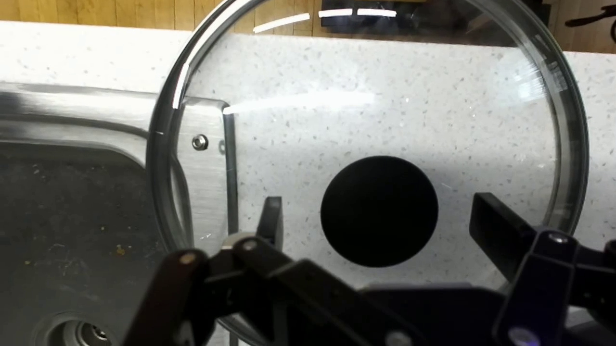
How far is the surface at (93, 95) to the surface at (84, 279)? Say it as you would aloud.
Eleven inches.

Is the surface at (460, 210) or the surface at (84, 279) the nearer one?
The surface at (460, 210).

distance camera the surface at (168, 78)
Say it as you would aloud.
Eight inches.

